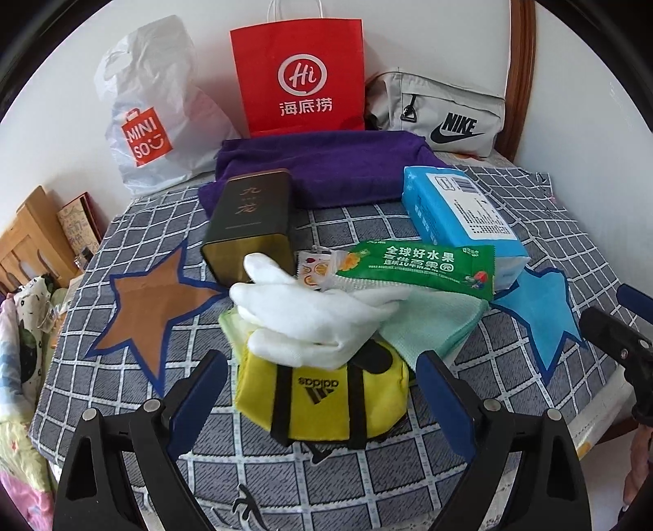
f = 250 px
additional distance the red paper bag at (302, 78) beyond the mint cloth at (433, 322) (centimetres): 17.7
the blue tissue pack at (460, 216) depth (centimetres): 20.6
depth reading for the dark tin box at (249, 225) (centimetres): 19.9
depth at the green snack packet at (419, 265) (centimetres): 18.1
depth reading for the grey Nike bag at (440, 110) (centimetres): 37.5
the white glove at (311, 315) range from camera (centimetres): 12.8
